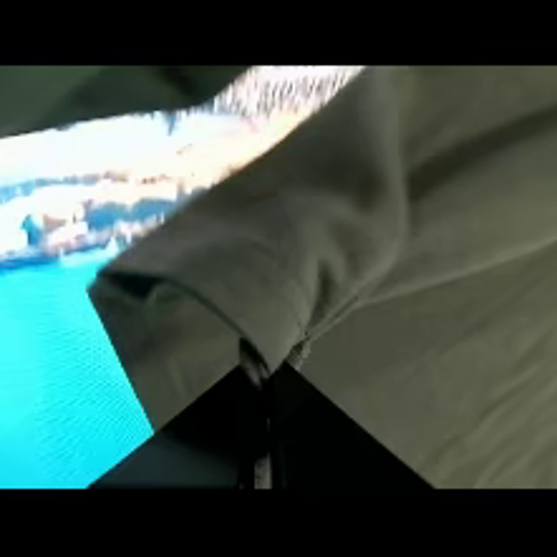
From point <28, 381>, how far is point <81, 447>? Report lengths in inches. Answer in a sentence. The direct distance between point <28, 381> and point <81, 447> works out to 1.5 inches.
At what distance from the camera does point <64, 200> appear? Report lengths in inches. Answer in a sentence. From the viewpoint of this photo, point <64, 200> is 8.7 inches away.
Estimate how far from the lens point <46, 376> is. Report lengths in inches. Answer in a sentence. The picture puts point <46, 376> at a depth of 9.5 inches.
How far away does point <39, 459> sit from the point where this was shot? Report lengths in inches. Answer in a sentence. Point <39, 459> lies at roughly 9.8 inches from the camera.
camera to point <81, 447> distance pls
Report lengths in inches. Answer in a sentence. Judging by eye, point <81, 447> is 10.1 inches from the camera.
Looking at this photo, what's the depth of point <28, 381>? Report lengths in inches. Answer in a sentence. Point <28, 381> appears at a camera distance of 9.4 inches.
